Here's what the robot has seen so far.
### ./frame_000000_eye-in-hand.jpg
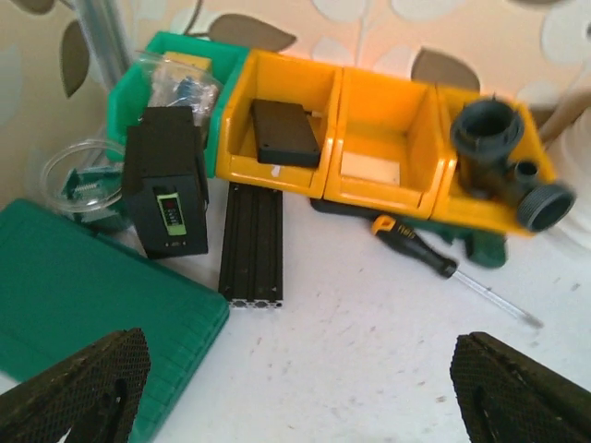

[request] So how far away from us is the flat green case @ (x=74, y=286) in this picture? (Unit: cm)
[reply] 28.4 cm.
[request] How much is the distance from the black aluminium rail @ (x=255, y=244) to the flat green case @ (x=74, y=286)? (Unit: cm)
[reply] 15.8 cm.
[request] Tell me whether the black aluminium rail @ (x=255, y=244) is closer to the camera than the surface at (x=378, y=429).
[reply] No.
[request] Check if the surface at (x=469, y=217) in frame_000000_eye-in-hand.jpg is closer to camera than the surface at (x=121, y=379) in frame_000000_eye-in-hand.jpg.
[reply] No.
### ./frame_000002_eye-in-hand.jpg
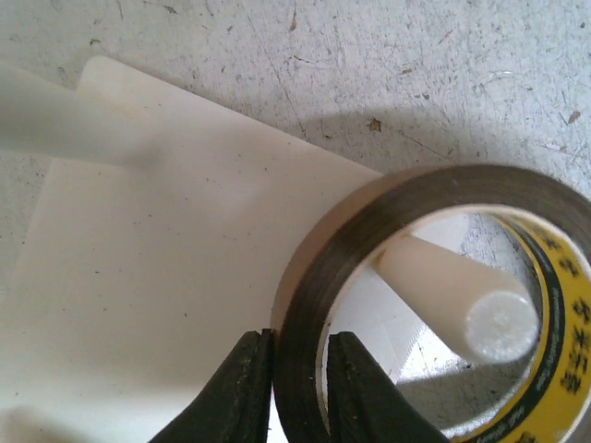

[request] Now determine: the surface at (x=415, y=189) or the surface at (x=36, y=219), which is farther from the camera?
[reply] The surface at (x=36, y=219).
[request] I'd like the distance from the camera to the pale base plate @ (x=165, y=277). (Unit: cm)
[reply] 11.2 cm.
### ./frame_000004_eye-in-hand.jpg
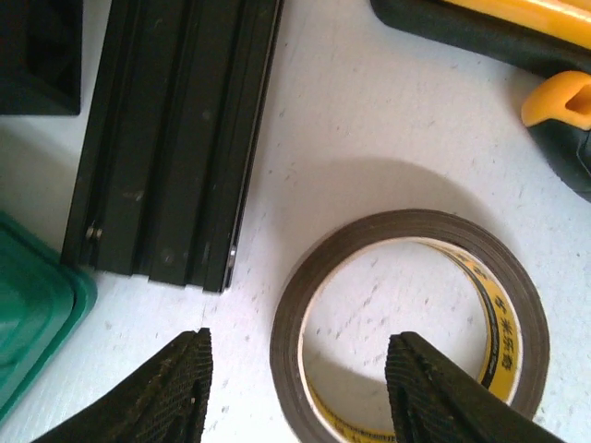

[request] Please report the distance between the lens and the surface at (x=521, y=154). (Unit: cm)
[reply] 15.1 cm.
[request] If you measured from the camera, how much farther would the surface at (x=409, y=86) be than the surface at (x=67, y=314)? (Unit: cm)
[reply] 2.8 cm.
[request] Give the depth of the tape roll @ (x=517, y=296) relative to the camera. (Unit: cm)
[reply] 13.1 cm.
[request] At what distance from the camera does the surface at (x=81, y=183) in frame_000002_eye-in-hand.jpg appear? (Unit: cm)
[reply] 11.4 cm.
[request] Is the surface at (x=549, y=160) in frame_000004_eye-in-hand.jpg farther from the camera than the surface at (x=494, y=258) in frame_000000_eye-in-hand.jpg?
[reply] No.
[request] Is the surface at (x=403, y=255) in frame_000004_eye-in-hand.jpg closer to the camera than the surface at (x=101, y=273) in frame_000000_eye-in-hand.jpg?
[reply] Yes.
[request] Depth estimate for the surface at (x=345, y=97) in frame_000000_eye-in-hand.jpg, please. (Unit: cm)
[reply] 41.4 cm.
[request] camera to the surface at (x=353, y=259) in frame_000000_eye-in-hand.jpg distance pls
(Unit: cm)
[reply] 38.5 cm.
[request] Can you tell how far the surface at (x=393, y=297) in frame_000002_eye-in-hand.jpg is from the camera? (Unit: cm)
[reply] 11.4 cm.
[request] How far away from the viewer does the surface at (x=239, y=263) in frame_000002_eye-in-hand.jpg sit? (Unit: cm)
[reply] 11.2 cm.
